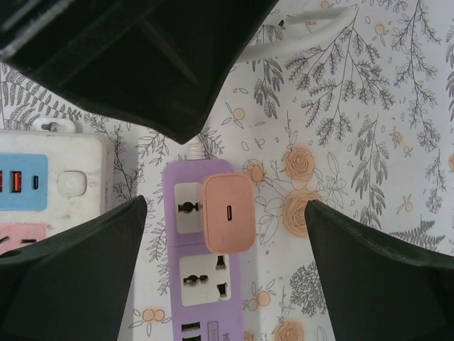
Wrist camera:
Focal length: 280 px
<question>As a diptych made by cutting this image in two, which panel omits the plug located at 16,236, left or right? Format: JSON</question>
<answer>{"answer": "right"}</answer>
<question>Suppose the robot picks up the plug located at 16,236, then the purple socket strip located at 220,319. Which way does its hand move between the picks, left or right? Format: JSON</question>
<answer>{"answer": "right"}</answer>
